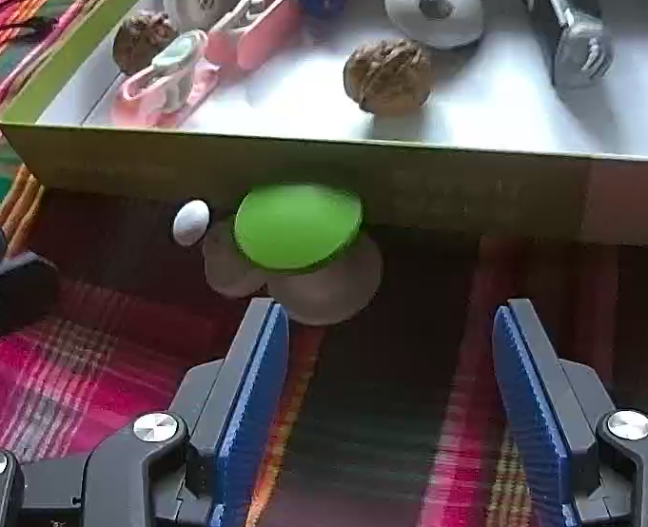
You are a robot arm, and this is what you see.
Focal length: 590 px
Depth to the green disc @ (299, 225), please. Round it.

Close to 14cm.

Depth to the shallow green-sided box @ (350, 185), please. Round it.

Close to 16cm.

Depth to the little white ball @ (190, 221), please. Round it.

Close to 15cm.

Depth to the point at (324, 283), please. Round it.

Close to 16cm.

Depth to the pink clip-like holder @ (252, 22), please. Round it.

Close to 23cm.

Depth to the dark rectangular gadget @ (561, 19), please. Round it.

Close to 17cm.

